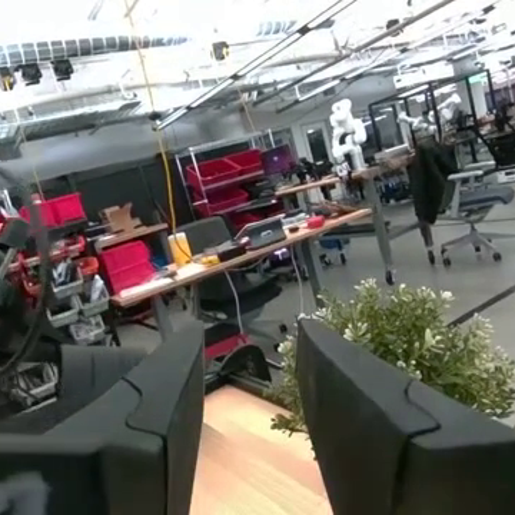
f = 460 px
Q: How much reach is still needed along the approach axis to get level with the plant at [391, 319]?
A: Estimated 0.23 m.
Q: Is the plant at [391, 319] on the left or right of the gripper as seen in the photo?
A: The answer is right.
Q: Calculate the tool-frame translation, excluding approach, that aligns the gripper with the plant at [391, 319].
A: You'd move 0.14 m to the right and 0.12 m down.
